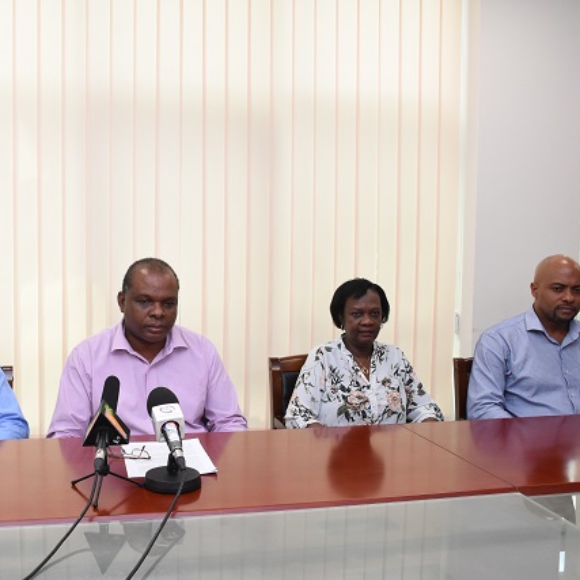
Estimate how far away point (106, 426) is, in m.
1.593
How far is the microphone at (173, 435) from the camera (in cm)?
163.3
